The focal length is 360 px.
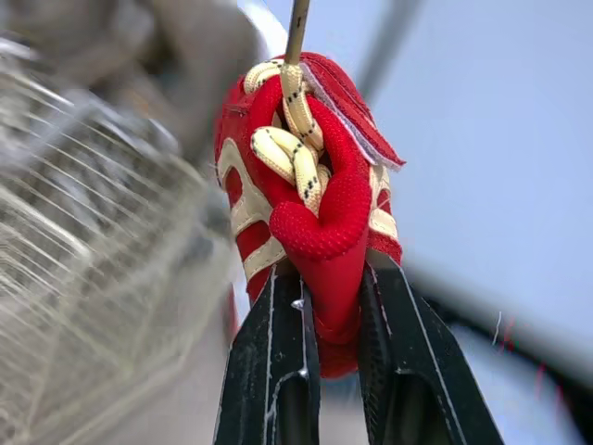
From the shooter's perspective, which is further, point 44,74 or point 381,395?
point 44,74

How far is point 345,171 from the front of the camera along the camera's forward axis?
80 mm

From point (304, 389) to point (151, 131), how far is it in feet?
0.715

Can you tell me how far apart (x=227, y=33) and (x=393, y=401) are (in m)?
0.219

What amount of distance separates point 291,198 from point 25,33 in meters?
0.291

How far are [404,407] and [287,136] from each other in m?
0.058

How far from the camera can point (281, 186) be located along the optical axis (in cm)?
8.2

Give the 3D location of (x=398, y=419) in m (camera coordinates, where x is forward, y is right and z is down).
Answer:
(0.062, 0.018, 0.034)

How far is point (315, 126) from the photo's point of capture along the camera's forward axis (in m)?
0.085

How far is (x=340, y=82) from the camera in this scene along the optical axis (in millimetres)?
101

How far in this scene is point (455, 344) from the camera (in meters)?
0.065

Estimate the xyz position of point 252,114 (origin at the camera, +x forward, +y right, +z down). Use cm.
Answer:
(8.6, -1.1, -2.6)

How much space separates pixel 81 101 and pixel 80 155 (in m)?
0.042

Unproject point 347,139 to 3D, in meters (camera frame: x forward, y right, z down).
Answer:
(0.085, 0.012, -0.020)

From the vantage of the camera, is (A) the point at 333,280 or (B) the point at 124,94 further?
(B) the point at 124,94

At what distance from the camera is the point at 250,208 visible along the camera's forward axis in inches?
4.10

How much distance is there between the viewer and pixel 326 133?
0.085m

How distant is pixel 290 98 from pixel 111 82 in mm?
207

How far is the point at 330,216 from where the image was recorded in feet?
0.231

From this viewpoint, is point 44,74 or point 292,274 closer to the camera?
point 292,274

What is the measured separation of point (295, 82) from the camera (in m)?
0.085
